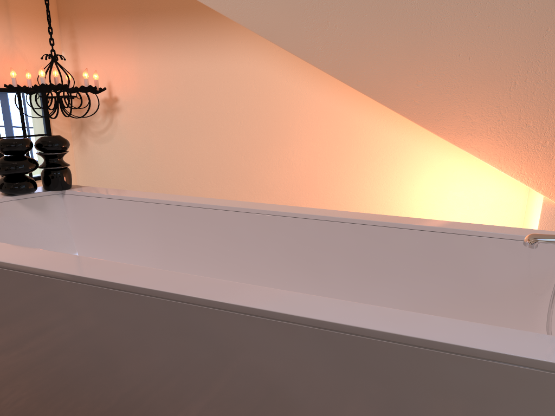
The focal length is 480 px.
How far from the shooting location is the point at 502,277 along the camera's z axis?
1336 millimetres

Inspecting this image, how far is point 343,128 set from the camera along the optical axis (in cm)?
293

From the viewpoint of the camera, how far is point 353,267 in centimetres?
149

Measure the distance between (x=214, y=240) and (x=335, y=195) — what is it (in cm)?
154

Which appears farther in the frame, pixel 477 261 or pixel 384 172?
pixel 384 172

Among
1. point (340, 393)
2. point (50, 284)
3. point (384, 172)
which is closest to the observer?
point (340, 393)

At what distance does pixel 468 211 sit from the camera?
9.12 ft

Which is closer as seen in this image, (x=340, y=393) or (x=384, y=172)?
(x=340, y=393)

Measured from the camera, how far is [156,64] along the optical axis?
3.30m

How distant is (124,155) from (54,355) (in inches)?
107

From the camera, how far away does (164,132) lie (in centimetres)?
341

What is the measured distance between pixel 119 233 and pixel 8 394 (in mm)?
716

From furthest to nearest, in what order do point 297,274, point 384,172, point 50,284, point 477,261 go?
point 384,172 > point 297,274 > point 477,261 > point 50,284

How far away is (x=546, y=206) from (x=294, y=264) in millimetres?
1287

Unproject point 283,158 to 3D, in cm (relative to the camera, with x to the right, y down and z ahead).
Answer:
(4, -45, 312)

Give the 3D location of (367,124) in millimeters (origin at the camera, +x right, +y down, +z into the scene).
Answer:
(535, -611, 2867)

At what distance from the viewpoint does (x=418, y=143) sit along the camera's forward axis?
2.78 metres

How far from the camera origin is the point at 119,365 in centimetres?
101

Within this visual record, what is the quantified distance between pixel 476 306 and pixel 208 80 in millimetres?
2400

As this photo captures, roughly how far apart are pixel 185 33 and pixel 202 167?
0.88 meters

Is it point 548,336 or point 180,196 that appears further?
point 180,196

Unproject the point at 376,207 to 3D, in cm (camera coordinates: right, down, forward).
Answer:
(61, -12, 298)

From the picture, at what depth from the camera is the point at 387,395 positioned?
787 mm
